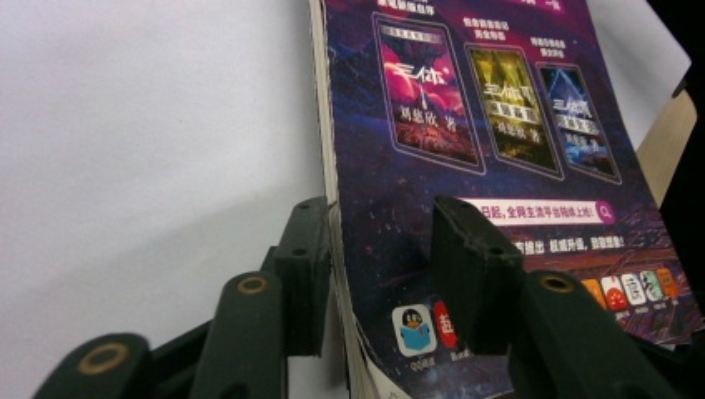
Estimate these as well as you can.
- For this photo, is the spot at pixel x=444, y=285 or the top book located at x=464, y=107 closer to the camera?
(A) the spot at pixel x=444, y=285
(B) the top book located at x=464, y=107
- (A)
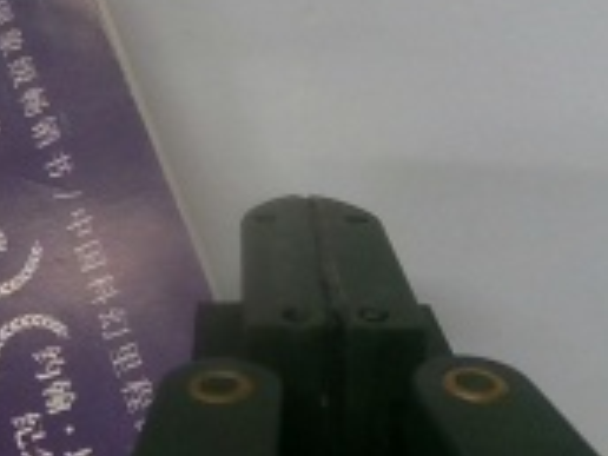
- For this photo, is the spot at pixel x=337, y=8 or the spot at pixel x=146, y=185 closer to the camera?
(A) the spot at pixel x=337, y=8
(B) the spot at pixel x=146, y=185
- (B)
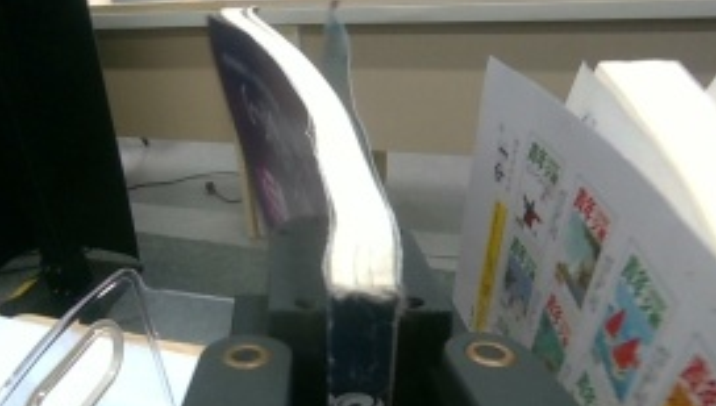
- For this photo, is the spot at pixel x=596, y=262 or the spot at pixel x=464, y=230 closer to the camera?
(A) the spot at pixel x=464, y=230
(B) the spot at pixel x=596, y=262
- (B)
